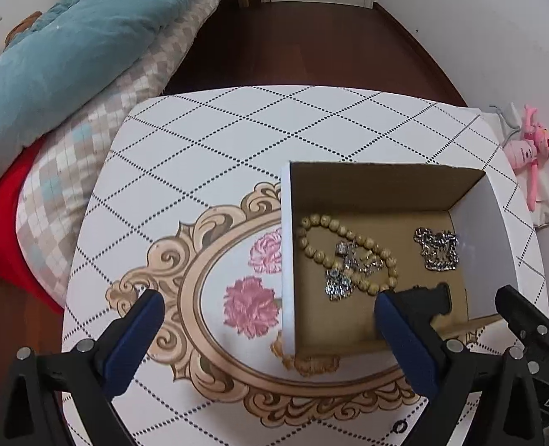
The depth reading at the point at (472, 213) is 7 inches.
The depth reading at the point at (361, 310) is 7 inches.
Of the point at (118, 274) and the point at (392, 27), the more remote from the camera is the point at (392, 27).
